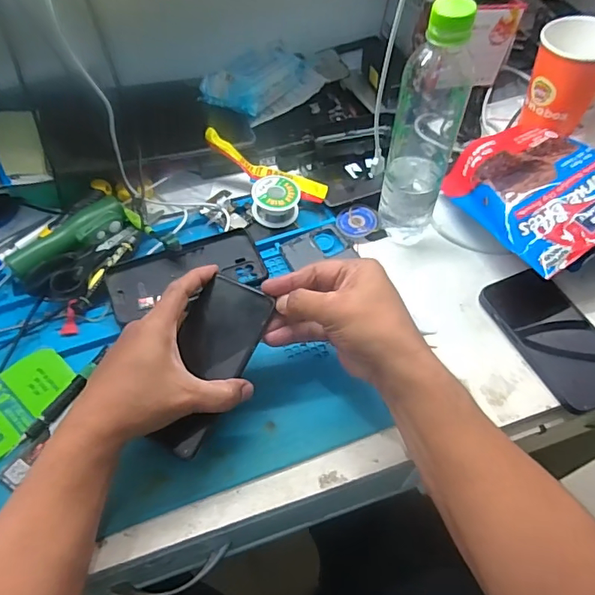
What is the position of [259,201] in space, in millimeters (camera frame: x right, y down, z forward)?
(-43, -105, 543)

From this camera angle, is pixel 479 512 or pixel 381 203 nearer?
pixel 479 512

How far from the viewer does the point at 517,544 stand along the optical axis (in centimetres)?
29.9

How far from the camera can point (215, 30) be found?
2.363 feet

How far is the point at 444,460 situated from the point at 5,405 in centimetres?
39.1

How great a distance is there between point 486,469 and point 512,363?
168 millimetres

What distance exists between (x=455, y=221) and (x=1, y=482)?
530 mm

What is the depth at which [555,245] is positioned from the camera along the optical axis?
1.561 ft

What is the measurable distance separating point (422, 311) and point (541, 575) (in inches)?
10.43

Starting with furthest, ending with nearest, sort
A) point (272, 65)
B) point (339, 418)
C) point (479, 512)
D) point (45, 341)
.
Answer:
point (272, 65), point (45, 341), point (339, 418), point (479, 512)

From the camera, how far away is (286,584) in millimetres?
911

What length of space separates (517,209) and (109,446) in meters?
0.452

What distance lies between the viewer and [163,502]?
38.8 cm

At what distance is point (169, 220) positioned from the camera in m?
0.575

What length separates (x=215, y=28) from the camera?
0.719 metres

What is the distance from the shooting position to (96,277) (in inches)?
19.52

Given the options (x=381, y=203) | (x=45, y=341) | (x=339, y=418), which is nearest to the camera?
(x=339, y=418)

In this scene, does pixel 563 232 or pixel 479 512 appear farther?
pixel 563 232

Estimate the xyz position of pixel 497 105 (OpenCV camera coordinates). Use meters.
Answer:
(0.271, -0.258, 0.686)

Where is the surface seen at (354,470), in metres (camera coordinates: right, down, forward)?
(0.049, 0.150, 0.397)

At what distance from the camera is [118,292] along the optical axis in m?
0.485

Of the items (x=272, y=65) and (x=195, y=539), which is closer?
(x=195, y=539)

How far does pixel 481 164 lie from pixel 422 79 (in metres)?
0.173
